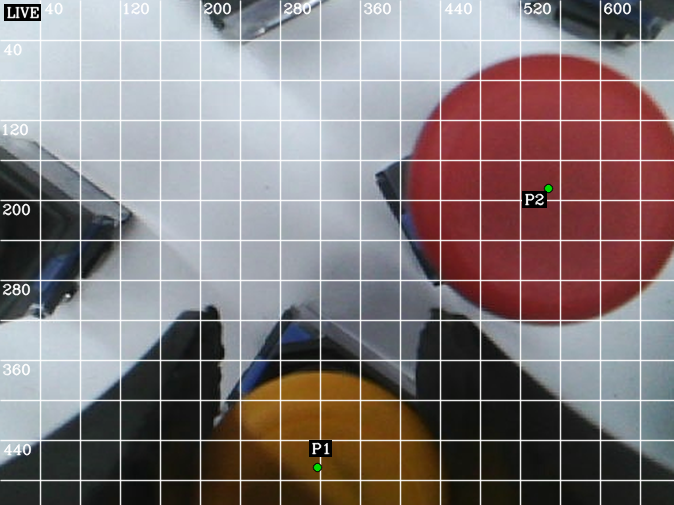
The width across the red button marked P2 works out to 0.04 meters.
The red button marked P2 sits 0.09 meters from the camera.
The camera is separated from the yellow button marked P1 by 0.10 meters.
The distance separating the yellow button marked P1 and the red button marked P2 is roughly 0.05 meters.
